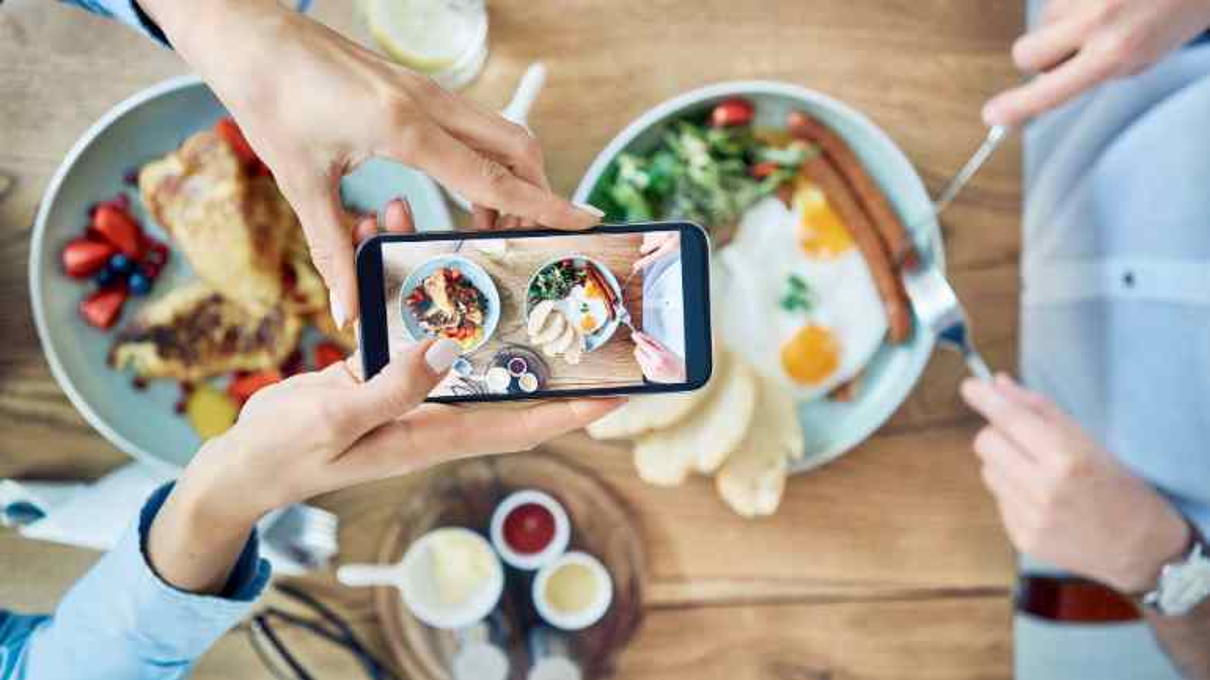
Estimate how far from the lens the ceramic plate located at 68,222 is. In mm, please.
714 mm
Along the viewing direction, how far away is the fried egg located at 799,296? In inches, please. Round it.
30 in
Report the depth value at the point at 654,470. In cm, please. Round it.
73 cm
